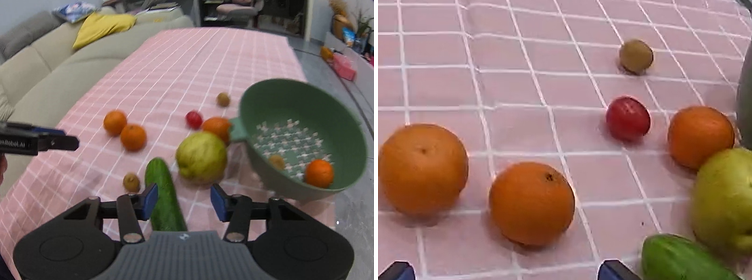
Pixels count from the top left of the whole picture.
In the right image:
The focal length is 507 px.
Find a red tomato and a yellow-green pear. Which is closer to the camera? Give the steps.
Red tomato: at (628, 118), depth ≈ 32.4 cm
Yellow-green pear: at (738, 201), depth ≈ 25.3 cm
Compare the depths: 25.3 < 32.4
Closer: yellow-green pear
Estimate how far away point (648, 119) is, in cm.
32.9
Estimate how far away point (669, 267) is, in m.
0.246
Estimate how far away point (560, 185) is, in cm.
25.5
